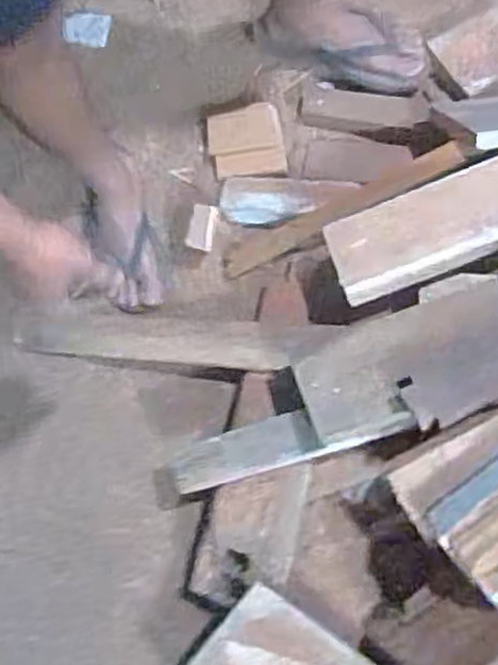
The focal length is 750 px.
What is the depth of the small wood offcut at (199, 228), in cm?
108.4
